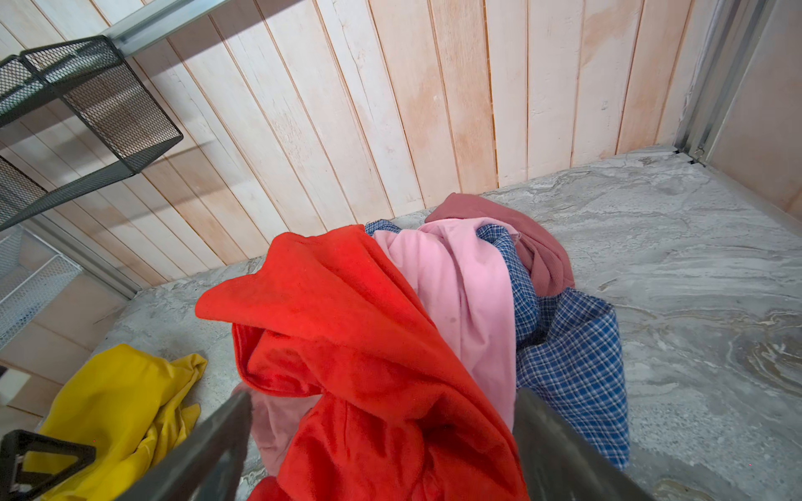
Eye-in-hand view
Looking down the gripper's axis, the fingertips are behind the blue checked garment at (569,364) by 7.6 centimeters.
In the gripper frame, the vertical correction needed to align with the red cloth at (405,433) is 7.7 centimeters down.
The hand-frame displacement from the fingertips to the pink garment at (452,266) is 7.1 centimeters to the right, 5.5 centimeters down and 17.7 centimeters forward.
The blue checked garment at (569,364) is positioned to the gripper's right.
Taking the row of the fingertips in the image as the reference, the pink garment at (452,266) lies above it.
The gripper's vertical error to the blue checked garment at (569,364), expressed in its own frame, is 7.0 centimeters down.
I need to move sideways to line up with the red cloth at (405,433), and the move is 1.4 centimeters to the right.
